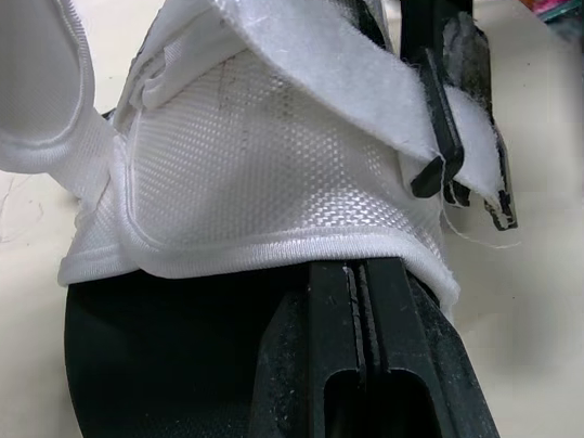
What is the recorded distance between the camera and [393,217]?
8.0 centimetres

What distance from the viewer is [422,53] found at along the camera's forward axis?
9.9 cm

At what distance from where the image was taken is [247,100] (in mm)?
88

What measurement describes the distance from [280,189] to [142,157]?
0.149 feet

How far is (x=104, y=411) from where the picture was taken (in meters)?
0.108

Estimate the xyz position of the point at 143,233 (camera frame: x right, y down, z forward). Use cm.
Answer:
(-3.3, 0.3, 9.7)

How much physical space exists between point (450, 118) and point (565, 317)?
59mm

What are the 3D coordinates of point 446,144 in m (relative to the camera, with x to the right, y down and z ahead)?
(0.029, -0.014, 0.078)

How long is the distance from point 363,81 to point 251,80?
23mm

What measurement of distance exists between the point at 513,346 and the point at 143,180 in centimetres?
9.7

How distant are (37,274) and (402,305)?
0.387 ft

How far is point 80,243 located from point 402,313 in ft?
0.321

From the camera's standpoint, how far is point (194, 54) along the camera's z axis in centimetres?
9.7

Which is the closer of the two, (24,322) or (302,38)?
(302,38)

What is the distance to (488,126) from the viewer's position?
0.318 ft

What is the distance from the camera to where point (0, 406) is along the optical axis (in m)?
0.109

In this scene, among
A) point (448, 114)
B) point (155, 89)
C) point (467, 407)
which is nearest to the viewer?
point (467, 407)

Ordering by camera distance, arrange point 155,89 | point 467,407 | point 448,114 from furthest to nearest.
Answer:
point 155,89
point 448,114
point 467,407

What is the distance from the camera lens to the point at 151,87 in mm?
107

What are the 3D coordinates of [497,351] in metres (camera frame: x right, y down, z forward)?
(0.048, 0.031, 0.098)

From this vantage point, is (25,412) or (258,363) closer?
(258,363)

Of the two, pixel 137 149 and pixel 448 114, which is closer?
pixel 448 114

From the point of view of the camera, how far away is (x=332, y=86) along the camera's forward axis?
77mm
